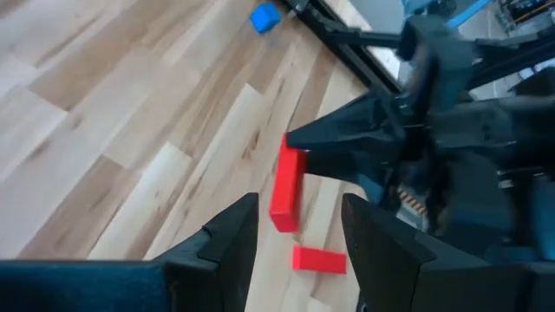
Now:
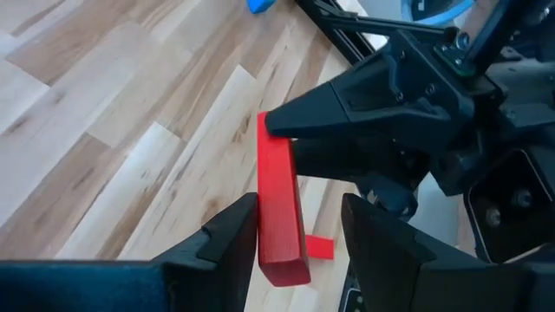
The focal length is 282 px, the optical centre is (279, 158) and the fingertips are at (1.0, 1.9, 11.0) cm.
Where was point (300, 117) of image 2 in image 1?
[310, 136]
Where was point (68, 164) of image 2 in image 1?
[86, 186]
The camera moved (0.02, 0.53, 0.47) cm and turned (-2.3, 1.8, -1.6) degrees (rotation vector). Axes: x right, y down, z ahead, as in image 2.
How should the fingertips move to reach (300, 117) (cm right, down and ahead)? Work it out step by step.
In image 1: (310, 136)
Lens distortion: small
Without the rotation = (310, 136) rotated by (2.3, -1.8, 1.6) degrees = (302, 125)
Parallax in y = 125 - 117 = 8 px, too small to triangulate
Estimated depth ≈ 12.9 cm
Right of the camera = (x - centre x) × depth / focal length = (300 - 279) × 12.9 / 282 = 1.0 cm
Down from the camera = (y - centre y) × depth / focal length = (117 - 158) × 12.9 / 282 = -1.9 cm
From the fingertips = (right, down, depth) - fingertips = (1.0, -1.9, 12.9) - (1.0, 1.9, 11.0) = (0.0, -3.8, 1.9) cm
Is that point where the fingertips would close? no
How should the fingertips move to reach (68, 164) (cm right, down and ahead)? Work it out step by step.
In image 1: (86, 186)
Lens distortion: small
Without the rotation = (86, 186) rotated by (2.3, -1.8, 1.6) degrees = (73, 169)
Parallax in x = 73 - 68 = 5 px, too small to triangulate
Estimated depth ≈ 25.6 cm
Right of the camera ≈ -19.4 cm
Down from the camera ≈ 0.5 cm
From the fingertips = (right, down, depth) - fingertips = (-19.4, 0.5, 25.6) - (1.0, 1.9, 11.0) = (-20.4, -1.4, 14.6) cm
Is that point where the fingertips would close? no
